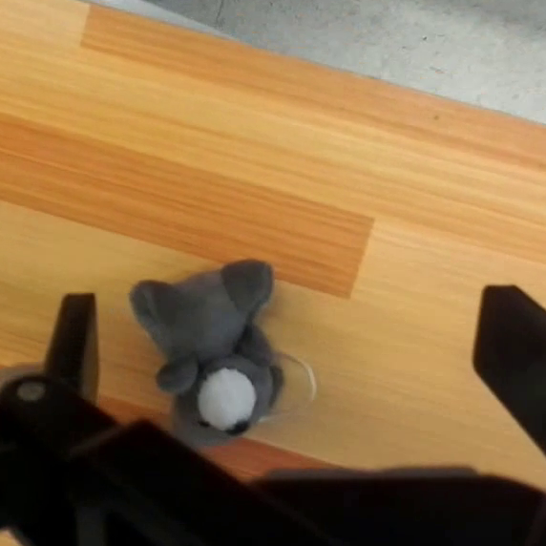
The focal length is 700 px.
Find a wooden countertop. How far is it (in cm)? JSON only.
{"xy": [42, 192], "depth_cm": 25.3}
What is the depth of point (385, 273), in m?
0.24
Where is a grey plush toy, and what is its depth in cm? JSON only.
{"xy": [199, 321], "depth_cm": 23.5}
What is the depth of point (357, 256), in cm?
24.5
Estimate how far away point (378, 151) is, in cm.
24.2
